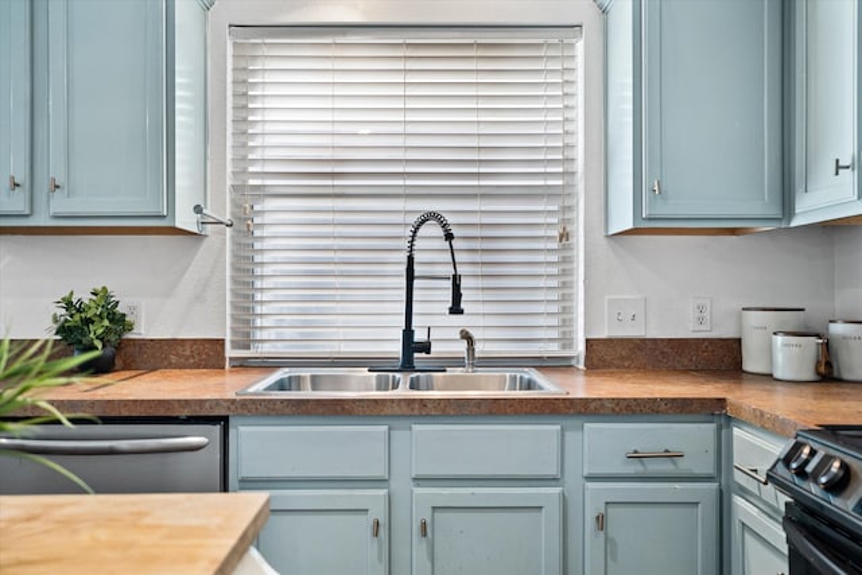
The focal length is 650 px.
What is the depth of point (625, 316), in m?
2.428
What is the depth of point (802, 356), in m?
2.104
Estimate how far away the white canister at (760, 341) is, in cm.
227.0
